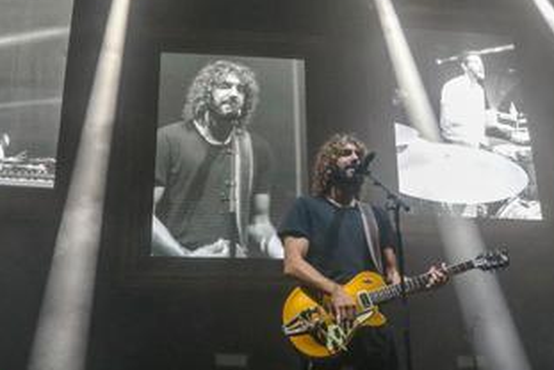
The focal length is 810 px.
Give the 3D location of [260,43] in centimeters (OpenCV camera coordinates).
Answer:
(-13, -121, 686)

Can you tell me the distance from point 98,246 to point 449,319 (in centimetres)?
279

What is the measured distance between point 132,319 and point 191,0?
9.04 feet

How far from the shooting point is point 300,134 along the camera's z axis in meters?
6.59

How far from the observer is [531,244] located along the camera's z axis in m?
6.65

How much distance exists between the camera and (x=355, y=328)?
10.0 feet

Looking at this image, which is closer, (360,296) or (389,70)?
(360,296)

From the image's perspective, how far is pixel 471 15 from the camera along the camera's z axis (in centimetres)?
722

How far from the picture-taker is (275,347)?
6.24 metres

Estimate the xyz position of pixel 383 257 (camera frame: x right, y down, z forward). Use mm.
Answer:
(447, 299, 3391)

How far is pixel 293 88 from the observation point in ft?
22.2

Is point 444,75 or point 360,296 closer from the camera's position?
point 360,296

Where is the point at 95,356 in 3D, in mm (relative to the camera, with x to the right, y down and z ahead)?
(-1307, 1235, 6021)

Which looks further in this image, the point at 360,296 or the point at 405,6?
the point at 405,6

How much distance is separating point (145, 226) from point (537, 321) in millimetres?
3199

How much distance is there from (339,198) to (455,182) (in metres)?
3.36

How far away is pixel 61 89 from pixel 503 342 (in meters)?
4.03

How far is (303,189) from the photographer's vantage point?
6386mm

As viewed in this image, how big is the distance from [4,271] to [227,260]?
1.64 m

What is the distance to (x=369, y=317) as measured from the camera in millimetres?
3067

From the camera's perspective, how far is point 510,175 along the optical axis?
6723 millimetres
